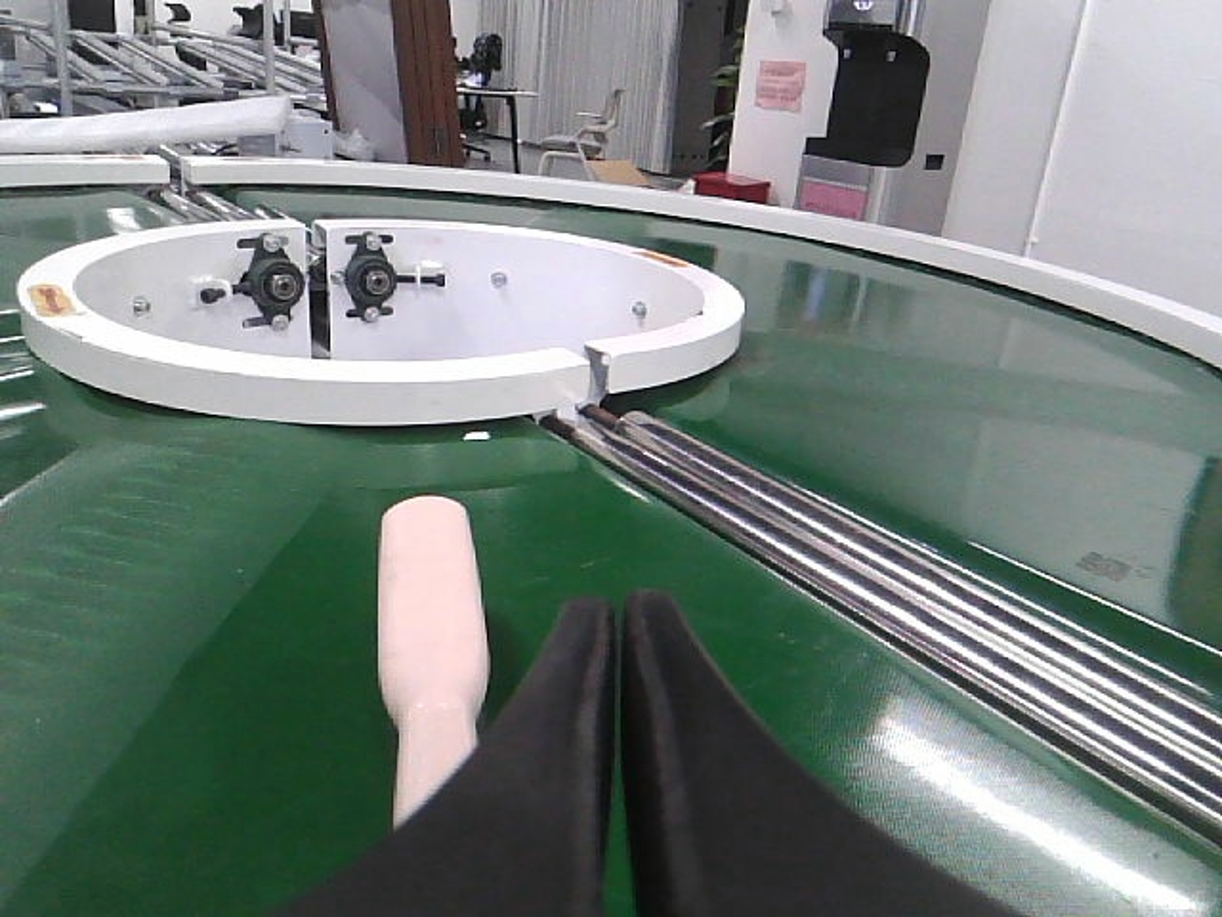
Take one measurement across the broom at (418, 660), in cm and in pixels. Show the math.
Physical size ≈ 3.9 cm
Opposite edges: (379, 660), (489, 660)
Size in pixels = 489 − 379 = 110 px
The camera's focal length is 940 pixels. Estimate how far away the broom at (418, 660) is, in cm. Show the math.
Depth = focal length × physical size ÷ size in pixels = 940 × 3.9 ÷ 110 = 33.3 cm
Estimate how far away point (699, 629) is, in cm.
44.9
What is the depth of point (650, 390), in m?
0.779
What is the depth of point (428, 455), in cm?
61.1
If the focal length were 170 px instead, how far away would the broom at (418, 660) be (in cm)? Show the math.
Depth = focal length × physical size ÷ size in pixels = 170 × 3.9 ÷ 110 = 6.0 cm
